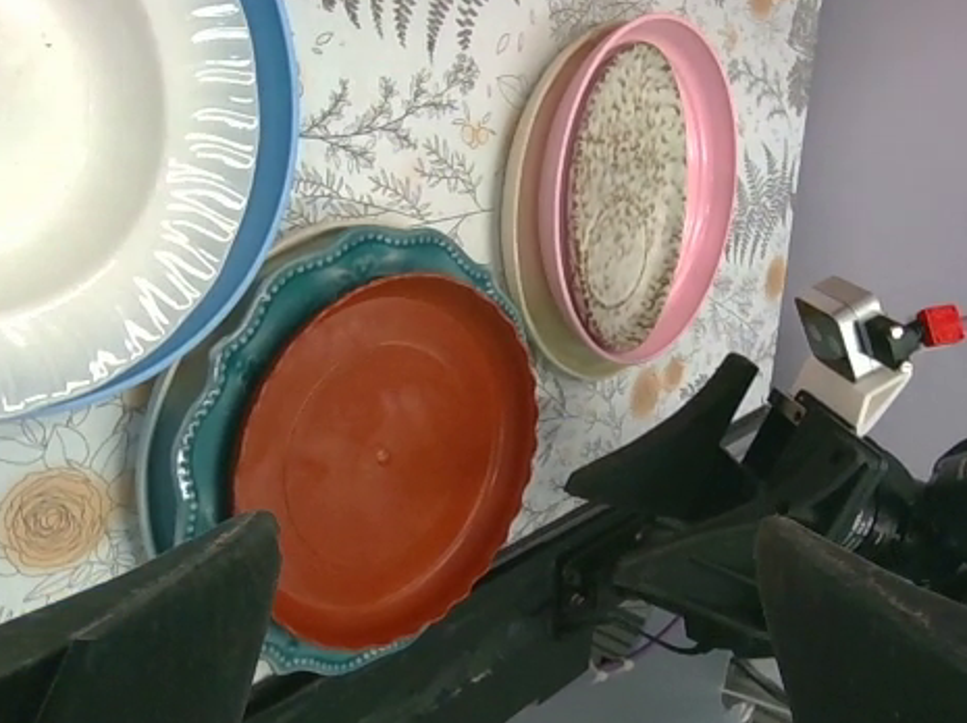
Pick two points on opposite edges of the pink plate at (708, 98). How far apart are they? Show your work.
Physical size ~ 19.4 cm
Edge pixels: (611, 360), (664, 15)
Size in pixels = sqrt((664 - 611)**2 + (360 - 15)**2) = 349 px
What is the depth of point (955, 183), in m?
0.673
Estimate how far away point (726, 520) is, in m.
0.371
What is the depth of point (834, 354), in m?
0.389
